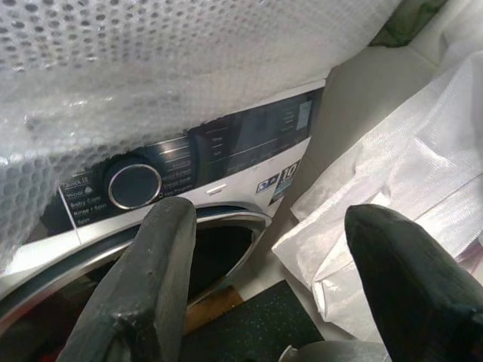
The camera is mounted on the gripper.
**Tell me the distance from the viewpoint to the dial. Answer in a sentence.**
The dial sits 281 millimetres from the camera.

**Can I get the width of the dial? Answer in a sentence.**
To fit around the dial, the fingers should spread 49 millimetres.

